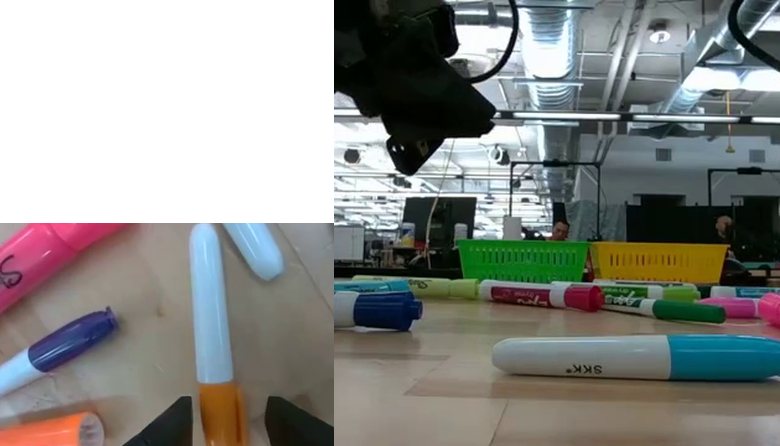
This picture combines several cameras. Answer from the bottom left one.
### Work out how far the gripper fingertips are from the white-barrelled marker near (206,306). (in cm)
3.8

